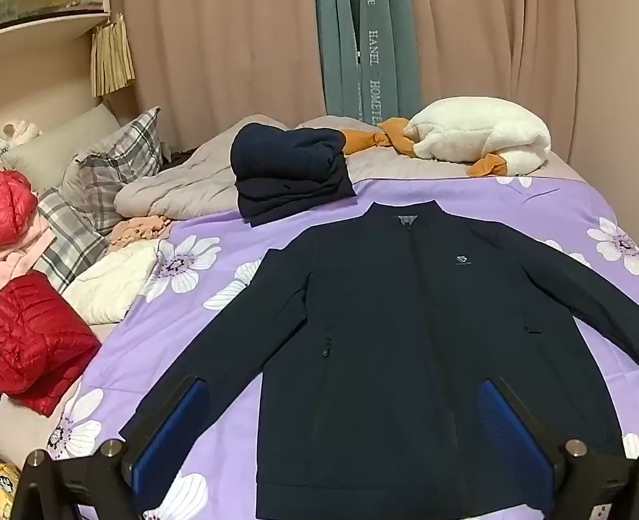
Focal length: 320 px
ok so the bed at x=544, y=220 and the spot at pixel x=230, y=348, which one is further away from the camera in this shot The bed at x=544, y=220
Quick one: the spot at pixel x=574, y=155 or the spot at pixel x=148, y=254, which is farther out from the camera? The spot at pixel x=574, y=155
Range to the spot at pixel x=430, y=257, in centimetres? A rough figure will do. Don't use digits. Sixty-two centimetres
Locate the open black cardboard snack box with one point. No open black cardboard snack box in this image
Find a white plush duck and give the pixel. x=481, y=137
